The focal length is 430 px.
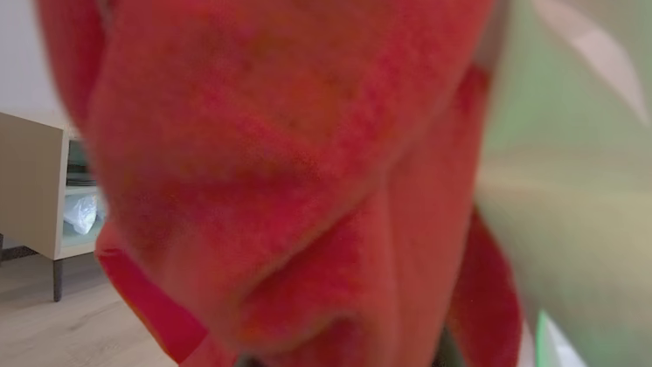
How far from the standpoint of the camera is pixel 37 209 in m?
1.167

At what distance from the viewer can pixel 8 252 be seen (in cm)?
145.0

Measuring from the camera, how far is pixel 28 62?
133.4cm

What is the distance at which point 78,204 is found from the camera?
1257mm

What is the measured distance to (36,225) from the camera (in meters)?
1.178

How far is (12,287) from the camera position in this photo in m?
1.313

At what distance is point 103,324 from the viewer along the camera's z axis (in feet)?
3.981
